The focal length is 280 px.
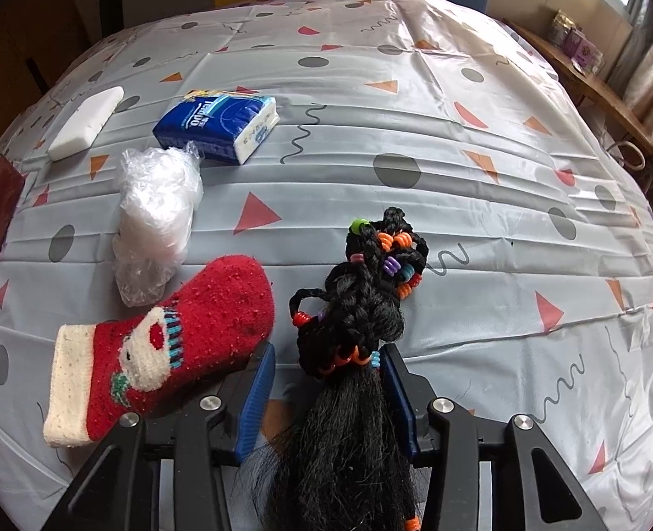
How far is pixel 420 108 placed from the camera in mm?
201

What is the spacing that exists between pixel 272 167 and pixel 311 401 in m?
0.13

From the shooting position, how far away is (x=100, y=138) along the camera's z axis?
18.4 cm

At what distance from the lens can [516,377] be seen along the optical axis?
116 millimetres

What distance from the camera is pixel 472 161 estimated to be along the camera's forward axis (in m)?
0.18

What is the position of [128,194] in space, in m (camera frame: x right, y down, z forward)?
(-0.089, -0.033, 0.102)

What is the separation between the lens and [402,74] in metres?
0.23

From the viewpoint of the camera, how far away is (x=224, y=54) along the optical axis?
24.8 centimetres

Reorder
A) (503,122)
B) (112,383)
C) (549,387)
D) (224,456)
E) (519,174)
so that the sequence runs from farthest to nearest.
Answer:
1. (503,122)
2. (519,174)
3. (549,387)
4. (112,383)
5. (224,456)

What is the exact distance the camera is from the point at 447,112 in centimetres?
20.2

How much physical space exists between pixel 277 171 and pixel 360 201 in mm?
54

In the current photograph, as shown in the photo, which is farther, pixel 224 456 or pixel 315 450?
pixel 315 450

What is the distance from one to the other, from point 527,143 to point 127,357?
32.9 cm

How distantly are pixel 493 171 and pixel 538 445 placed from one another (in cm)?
18.5

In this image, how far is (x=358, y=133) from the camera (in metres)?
0.18

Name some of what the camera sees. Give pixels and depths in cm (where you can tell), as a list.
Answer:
- blue tissue pack [217, 122]: 14.9 cm
- black braided hairpiece [364, 305]: 9.8 cm
- white block [85, 122]
- crumpled plastic bag [157, 213]: 10.6 cm

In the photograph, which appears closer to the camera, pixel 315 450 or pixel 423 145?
pixel 315 450

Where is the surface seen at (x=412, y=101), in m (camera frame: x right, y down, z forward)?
(0.073, -0.141, 0.204)
